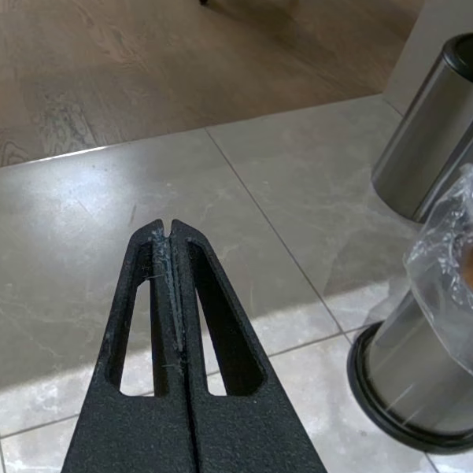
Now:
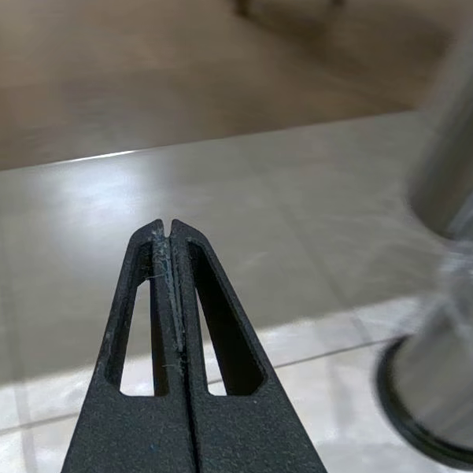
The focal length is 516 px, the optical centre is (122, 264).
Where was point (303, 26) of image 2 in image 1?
[266, 12]
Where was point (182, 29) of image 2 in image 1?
[145, 20]
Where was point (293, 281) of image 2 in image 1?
[264, 273]
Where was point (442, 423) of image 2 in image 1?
[415, 409]
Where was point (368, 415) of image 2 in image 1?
[343, 404]
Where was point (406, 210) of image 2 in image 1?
[374, 195]
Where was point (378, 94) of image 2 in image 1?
[344, 79]
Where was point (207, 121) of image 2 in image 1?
[173, 113]
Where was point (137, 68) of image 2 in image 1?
[100, 61]
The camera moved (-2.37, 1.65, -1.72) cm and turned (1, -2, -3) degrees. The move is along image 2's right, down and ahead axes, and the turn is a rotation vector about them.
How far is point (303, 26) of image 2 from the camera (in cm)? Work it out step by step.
Same point in image 1: (266, 12)
Lens distortion: small
With the camera's turn undone = (266, 12) rotated by (-1, 2, 3) degrees = (297, 29)
Disparity in x = 297 - 303 = -6 px, too small to triangulate
Depth by eye ~ 169.1 cm
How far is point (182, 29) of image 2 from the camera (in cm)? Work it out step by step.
Same point in image 1: (145, 20)
Lens distortion: small
With the camera's turn undone = (145, 20) rotated by (-1, 2, 3) degrees = (175, 32)
Disparity in x = 175 - 182 = -7 px, too small to triangulate
Depth by eye ~ 166.3 cm
